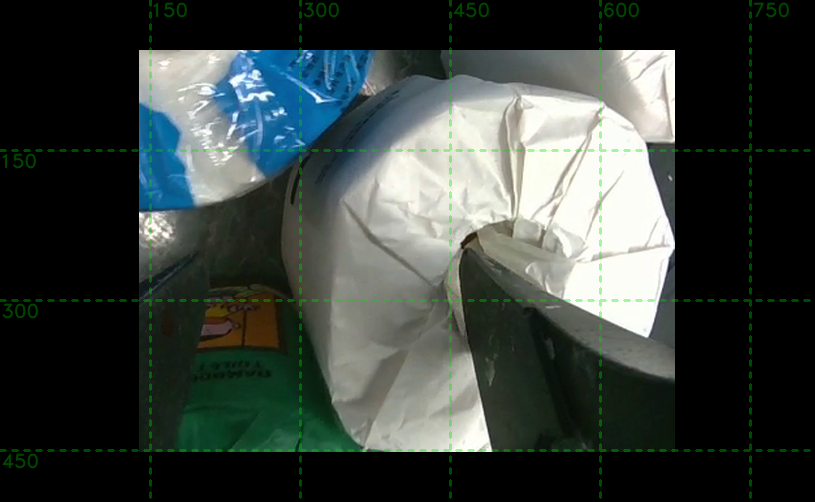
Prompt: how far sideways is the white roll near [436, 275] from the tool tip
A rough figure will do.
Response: 1 in to the right or so.

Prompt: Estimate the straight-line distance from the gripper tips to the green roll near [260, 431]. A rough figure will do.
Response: I estimate 2 in.

